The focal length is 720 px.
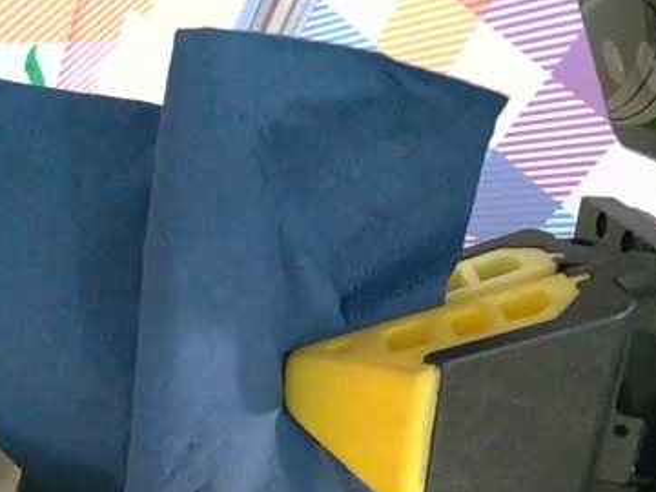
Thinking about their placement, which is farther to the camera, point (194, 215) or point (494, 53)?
point (494, 53)

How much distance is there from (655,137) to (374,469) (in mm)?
87

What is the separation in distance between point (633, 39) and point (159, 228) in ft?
0.318

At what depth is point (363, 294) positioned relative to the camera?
0.155 m

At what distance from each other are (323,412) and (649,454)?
2.69 inches

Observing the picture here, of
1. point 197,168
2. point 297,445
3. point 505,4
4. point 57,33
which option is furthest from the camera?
point 505,4

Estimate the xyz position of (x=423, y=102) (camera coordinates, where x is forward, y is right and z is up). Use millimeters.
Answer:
(143, 19, 28)

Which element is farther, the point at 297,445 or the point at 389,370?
the point at 297,445

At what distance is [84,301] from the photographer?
149 mm

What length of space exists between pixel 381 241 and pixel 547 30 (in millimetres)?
599

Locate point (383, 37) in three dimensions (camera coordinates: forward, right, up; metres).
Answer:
(0.784, 0.059, 0.221)

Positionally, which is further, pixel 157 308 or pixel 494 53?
pixel 494 53

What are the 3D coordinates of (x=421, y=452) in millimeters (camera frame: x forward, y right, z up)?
(135, 18, -40)

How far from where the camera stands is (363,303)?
6.12 inches

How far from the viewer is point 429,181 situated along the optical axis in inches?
5.87

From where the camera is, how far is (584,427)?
0.445 ft

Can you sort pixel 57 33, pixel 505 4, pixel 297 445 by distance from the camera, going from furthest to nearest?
pixel 505 4 > pixel 57 33 > pixel 297 445

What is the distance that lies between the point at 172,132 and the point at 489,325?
7.1cm

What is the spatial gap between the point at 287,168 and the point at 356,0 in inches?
27.64

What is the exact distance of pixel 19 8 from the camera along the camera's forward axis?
60.4cm

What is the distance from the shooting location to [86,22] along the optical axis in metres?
0.665

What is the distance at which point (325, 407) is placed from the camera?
0.485 ft

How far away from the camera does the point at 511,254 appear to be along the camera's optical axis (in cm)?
16.6
